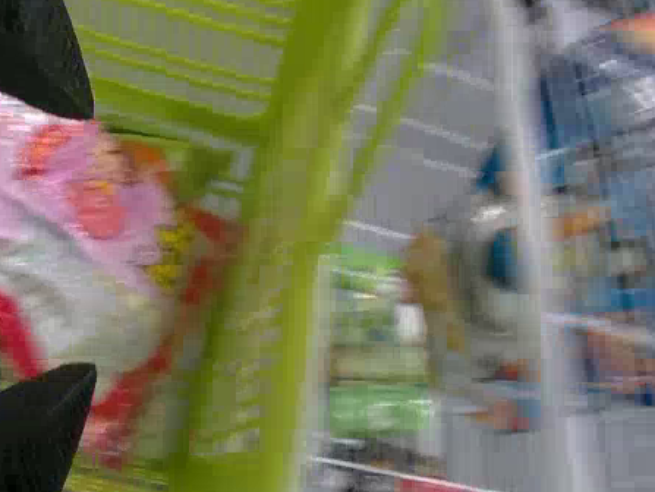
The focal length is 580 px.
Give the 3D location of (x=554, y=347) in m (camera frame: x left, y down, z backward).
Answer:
(-0.072, 0.032, -0.185)

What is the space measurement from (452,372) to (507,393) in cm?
4.3

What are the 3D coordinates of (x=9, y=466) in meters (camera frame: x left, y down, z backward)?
(0.061, 0.043, -0.110)

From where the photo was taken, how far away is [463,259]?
0.456 meters

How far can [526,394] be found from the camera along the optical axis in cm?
41.1

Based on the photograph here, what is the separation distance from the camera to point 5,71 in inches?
4.97

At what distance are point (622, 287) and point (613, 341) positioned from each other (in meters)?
0.034

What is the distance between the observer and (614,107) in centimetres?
39.5

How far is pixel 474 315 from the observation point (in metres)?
0.433

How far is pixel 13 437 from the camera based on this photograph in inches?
4.43

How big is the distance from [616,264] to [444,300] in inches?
5.42

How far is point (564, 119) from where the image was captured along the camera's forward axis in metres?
0.423

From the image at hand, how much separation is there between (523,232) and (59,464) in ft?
0.542

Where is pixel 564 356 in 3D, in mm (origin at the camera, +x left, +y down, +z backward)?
(-75, 35, -185)

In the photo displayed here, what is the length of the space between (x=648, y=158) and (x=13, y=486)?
38.5cm

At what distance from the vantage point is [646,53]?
399mm

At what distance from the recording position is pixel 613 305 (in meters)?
0.356

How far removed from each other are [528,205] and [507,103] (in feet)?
0.197
